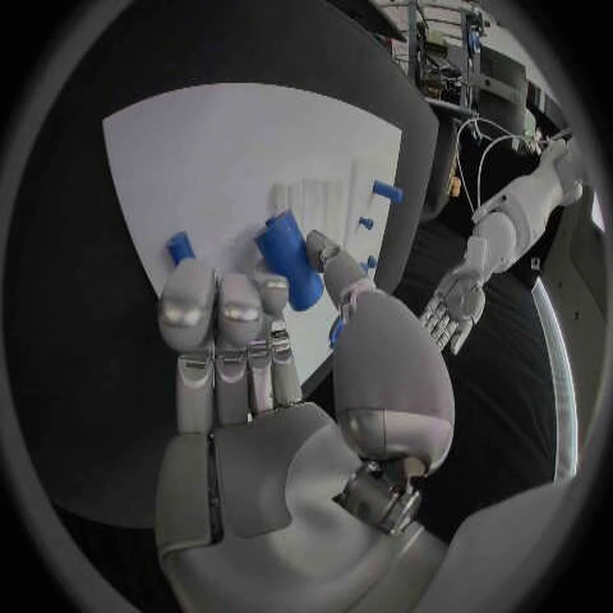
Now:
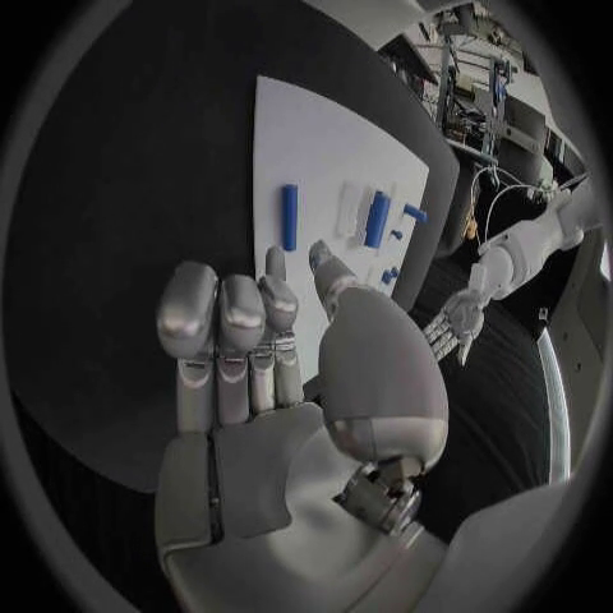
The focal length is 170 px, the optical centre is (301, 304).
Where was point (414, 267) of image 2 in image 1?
[398, 241]
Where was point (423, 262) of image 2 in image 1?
[407, 236]
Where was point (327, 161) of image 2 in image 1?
[236, 162]
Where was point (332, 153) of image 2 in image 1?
[243, 147]
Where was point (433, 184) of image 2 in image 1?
[411, 150]
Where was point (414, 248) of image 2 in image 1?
[394, 226]
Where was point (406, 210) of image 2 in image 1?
[378, 188]
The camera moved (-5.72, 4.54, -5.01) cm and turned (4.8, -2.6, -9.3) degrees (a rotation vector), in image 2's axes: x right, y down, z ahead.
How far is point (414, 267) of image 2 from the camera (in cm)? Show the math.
Match in image 1: (398, 241)
Lens distortion: too large to triangulate
Estimated depth ≈ 49.7 cm
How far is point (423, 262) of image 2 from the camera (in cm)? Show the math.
Match in image 1: (407, 236)
Lens distortion: too large to triangulate
Estimated depth ≈ 54.0 cm
